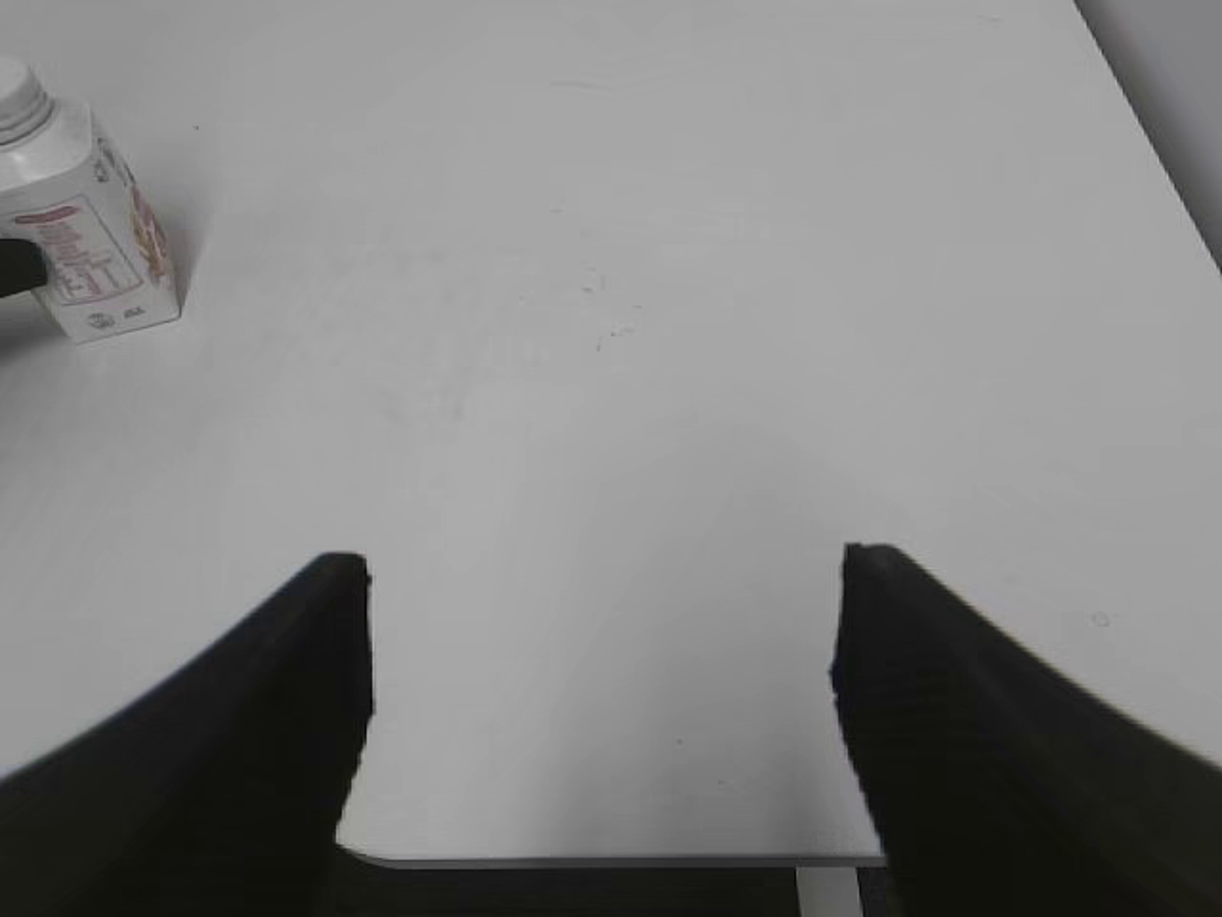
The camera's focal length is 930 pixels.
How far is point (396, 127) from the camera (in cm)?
54.8
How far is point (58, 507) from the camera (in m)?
0.399
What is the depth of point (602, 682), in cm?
35.0
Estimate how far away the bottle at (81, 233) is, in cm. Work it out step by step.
Real size ≈ 12.1 cm
Edges: (28, 65), (114, 334)
Apparent size = √((114 - 28)² + (334 - 65)²) = 282 px
Distance from the camera = focal length · real size / apparent size = 930 · 12.1 / 282 = 39.9 cm
